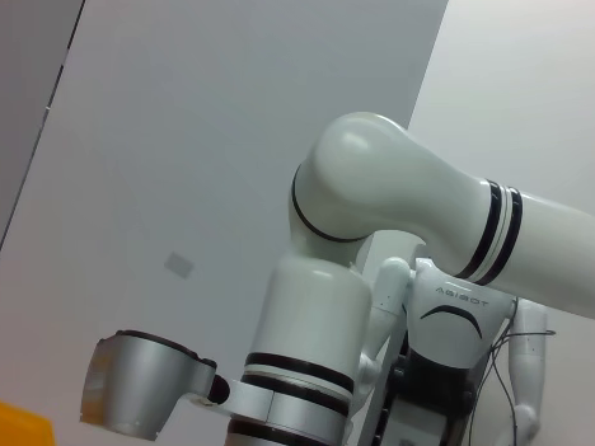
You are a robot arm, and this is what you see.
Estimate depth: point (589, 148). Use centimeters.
approximately 267.0 cm
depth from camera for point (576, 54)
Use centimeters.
approximately 268.4 cm
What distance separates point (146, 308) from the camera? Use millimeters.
approximately 876 mm
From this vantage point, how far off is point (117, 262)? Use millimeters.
approximately 879 mm
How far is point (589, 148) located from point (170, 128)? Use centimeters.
approximately 211.1 cm
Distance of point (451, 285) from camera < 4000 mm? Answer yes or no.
yes
